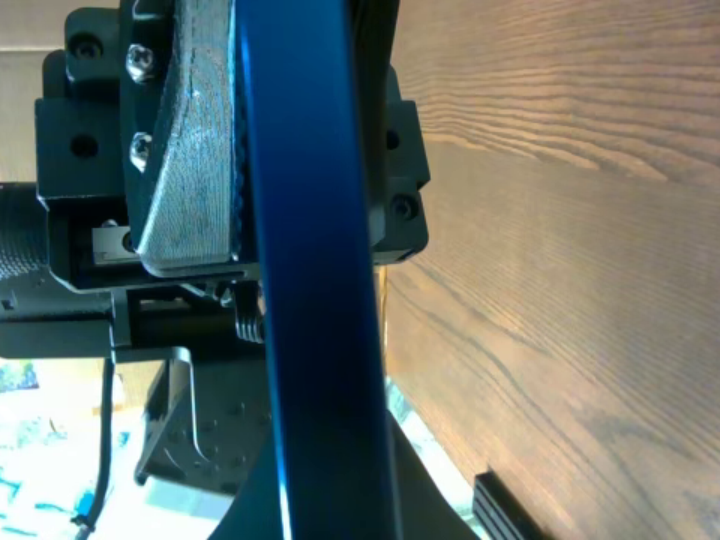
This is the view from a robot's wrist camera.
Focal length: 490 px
Give me the range from the camera to the spot at [497, 480]. Round it.
24 inches.

Distance from the spot at [497, 480] to the spot at [20, 428]? Round it.
28 inches.

Is the spot at [542, 509] less than 50 inches from the camera? Yes or no?
Yes.

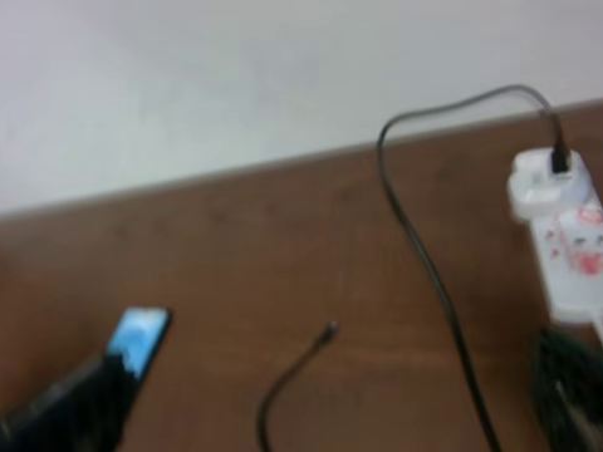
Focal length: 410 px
Give me the range from the camera to the spot at [229, 113]. Round it.
24 inches.

Distance from the spot at [43, 251] to the spot at [67, 283]? Round it.
5 inches.

Is the spot at [361, 286] less than 37 inches from the camera? Yes or no?
Yes.

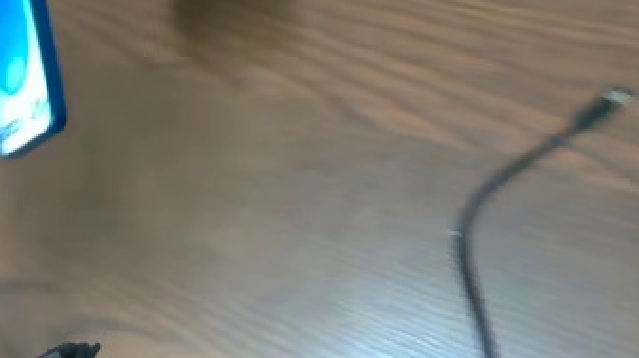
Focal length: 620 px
Give me the range from the camera to the spot at [410, 59]. Round it.
15 inches.

Distance from the spot at [410, 59] to the spot at [253, 12]? Round it.
5 inches.

Is the spot at [482, 290] less than 9.8 inches from the camera? Yes or no?
No.

